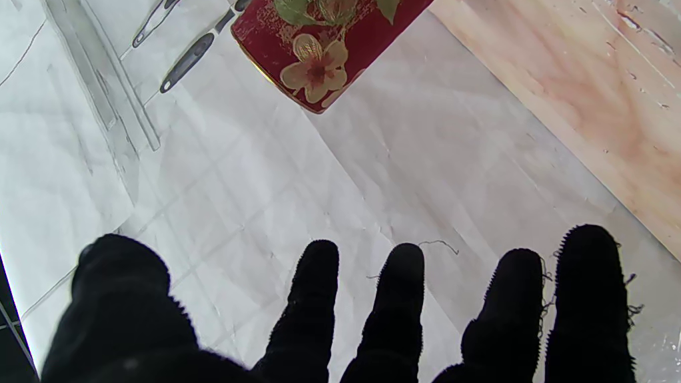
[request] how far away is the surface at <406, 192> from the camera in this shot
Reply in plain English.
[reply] In camera coordinates, the surface at <406, 192> has a depth of 0.486 metres.
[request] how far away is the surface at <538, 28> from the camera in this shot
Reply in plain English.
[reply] In camera coordinates, the surface at <538, 28> has a depth of 0.261 metres.
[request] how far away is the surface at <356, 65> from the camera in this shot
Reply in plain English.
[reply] In camera coordinates, the surface at <356, 65> has a depth of 0.271 metres.
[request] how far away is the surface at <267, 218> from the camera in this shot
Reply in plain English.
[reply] In camera coordinates, the surface at <267, 218> has a depth of 0.553 metres.
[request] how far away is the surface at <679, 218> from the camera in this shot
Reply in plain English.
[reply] In camera coordinates, the surface at <679, 218> has a depth of 0.294 metres.
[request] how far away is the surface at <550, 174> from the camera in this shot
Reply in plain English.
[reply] In camera coordinates, the surface at <550, 174> has a depth of 0.437 metres.
